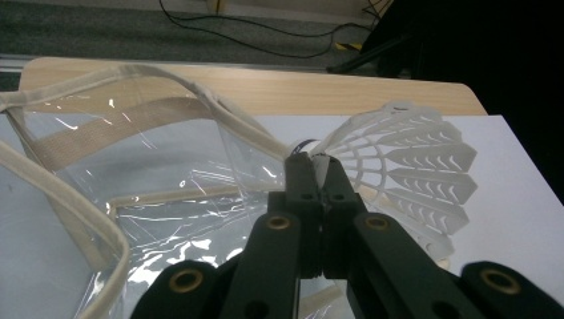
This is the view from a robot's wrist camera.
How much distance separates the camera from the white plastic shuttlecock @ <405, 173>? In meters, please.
0.17 m.
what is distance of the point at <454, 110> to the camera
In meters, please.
0.58 m.
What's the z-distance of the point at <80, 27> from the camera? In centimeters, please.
114 cm.
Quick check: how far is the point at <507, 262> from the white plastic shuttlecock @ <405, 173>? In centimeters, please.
37 cm.
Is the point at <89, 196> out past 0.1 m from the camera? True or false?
True.
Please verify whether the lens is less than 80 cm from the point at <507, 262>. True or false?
True.
